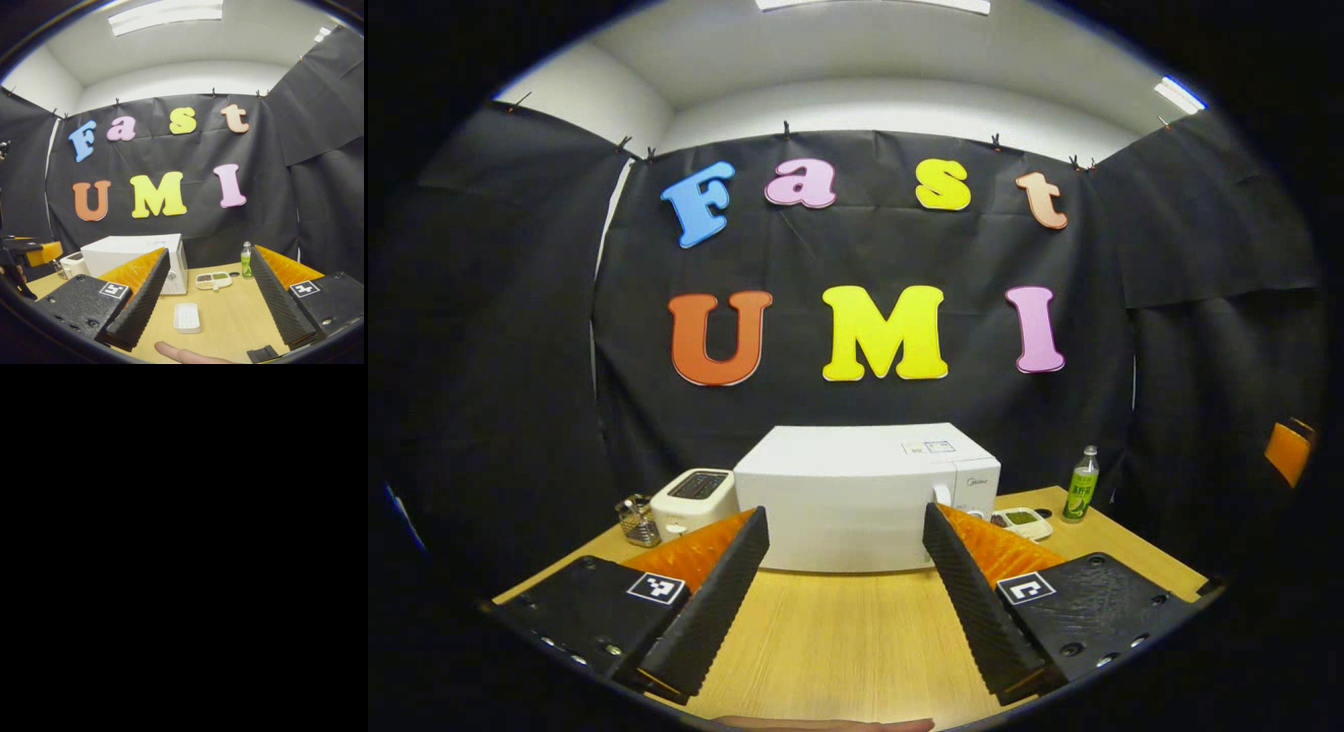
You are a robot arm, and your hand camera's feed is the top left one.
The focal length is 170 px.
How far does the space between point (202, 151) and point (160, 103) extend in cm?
56.3

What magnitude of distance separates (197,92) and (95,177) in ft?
3.466

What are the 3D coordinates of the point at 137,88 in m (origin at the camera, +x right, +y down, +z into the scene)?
(-0.549, -1.195, 1.500)

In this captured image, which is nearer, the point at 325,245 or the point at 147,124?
the point at 325,245

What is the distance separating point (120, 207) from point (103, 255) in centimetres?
48.9

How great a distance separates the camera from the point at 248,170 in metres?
0.941

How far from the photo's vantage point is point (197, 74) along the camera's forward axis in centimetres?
146.9

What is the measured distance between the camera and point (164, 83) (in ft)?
4.818

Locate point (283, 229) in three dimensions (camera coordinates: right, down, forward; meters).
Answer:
(0.640, 0.349, 0.842)

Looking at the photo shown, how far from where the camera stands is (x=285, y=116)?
842 millimetres

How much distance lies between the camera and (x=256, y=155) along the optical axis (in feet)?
3.153

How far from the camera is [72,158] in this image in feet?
3.228

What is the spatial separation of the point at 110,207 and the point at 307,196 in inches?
48.73

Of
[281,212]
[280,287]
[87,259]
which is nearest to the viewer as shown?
[280,287]

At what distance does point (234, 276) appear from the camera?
0.602m

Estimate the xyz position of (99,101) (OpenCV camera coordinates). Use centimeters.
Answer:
(-102.4, -107.6, 151.9)

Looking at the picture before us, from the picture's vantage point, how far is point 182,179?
1.001 metres

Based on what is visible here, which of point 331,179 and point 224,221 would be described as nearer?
point 331,179

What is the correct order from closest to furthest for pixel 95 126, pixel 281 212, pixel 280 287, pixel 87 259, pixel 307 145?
pixel 280 287, pixel 87 259, pixel 307 145, pixel 281 212, pixel 95 126

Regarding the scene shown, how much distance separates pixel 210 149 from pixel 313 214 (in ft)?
2.584

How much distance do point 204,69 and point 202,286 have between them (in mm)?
2248

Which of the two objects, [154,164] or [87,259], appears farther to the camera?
[154,164]

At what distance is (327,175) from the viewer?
0.564m
